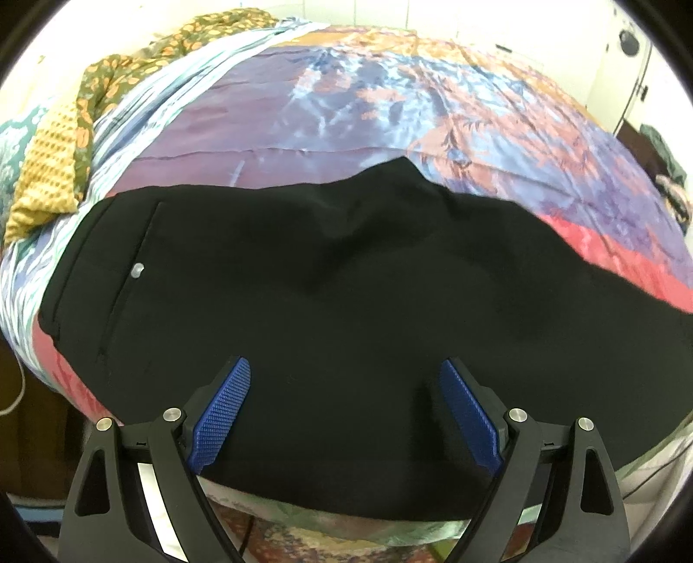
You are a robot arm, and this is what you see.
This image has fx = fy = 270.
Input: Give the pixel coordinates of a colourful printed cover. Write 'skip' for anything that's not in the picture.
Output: column 328, row 107
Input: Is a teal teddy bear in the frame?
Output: No.
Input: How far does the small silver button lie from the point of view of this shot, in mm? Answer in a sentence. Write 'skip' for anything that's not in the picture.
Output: It's 139 millimeters away.
